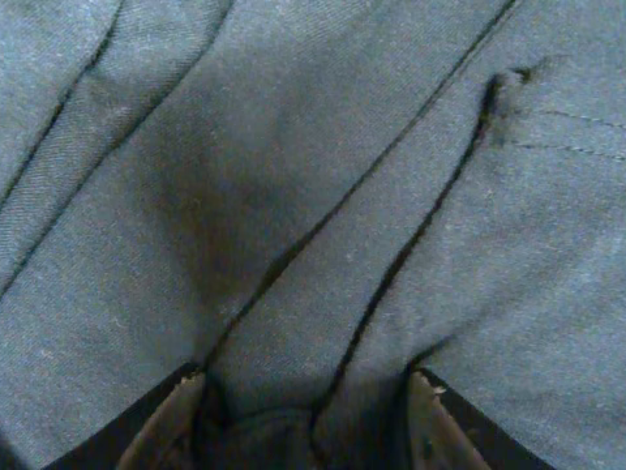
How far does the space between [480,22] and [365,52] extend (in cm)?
2.8

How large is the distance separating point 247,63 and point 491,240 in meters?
0.065

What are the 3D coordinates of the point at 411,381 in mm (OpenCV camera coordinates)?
(22, 32, 93)

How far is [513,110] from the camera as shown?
0.304 feet

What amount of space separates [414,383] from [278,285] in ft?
0.118

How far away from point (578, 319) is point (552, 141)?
39mm

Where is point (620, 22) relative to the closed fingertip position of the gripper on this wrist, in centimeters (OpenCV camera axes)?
(7.5, -8.4, 0.5)

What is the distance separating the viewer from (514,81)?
0.307ft

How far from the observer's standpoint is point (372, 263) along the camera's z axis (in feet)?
0.288

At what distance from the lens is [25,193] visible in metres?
0.091

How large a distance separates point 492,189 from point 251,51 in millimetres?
60

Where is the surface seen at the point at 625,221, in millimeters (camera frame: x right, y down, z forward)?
(68, -3, 92)

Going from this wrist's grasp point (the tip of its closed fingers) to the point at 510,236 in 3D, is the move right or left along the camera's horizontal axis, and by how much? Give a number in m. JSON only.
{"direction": "right", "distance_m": 0.044}

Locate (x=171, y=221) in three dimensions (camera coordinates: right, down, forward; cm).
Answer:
(-3.1, -0.3, 9.2)

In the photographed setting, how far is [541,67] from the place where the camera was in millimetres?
95

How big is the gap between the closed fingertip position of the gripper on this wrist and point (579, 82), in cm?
9.3

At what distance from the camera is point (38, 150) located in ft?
0.295

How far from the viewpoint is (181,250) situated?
0.092 metres

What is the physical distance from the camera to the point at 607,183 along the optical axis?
0.305ft

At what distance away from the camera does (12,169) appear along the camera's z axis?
9.0 cm

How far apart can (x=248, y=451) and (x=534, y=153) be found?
0.089 metres
